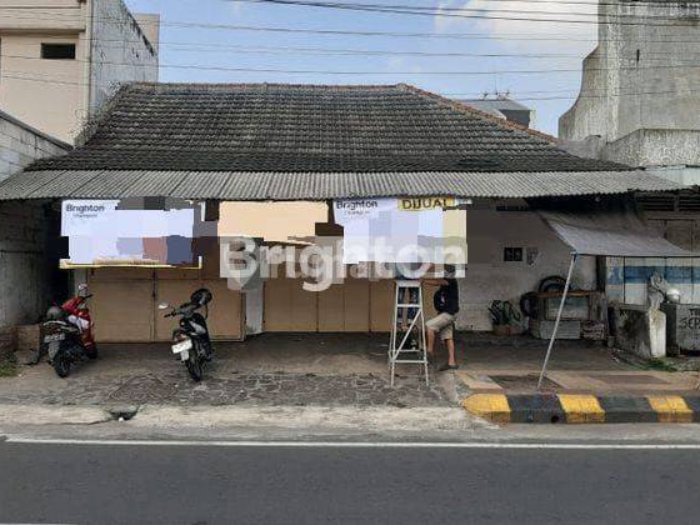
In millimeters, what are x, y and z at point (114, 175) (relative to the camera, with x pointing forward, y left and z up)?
(8958, 3754, 1384)

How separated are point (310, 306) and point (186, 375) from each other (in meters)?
3.54

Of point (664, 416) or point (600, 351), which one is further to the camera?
point (600, 351)

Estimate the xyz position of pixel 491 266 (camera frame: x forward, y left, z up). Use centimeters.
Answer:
(1170, -292, -9)

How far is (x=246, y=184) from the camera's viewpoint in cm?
861

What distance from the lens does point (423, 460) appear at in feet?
16.7

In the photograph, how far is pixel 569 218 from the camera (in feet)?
28.4

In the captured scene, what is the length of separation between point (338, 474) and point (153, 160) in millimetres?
6954

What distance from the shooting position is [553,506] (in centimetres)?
408

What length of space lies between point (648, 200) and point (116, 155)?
33.7 ft

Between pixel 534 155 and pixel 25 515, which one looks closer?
pixel 25 515

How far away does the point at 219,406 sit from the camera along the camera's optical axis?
22.9 feet

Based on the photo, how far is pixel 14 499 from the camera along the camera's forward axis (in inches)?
161

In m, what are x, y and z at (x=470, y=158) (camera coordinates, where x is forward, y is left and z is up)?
(10.30, -2.19, 1.90)

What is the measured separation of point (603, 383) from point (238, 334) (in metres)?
6.31

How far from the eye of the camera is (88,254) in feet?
27.4

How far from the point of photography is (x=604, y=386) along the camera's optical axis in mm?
7641

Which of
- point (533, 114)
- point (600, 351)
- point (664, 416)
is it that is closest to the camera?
point (664, 416)

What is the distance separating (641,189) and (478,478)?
578 centimetres

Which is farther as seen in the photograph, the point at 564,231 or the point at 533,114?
the point at 533,114

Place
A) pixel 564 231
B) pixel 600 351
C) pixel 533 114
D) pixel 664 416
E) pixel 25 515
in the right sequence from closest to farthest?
1. pixel 25 515
2. pixel 664 416
3. pixel 564 231
4. pixel 600 351
5. pixel 533 114

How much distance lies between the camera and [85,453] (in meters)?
5.19

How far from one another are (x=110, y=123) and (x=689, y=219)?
12.0 m
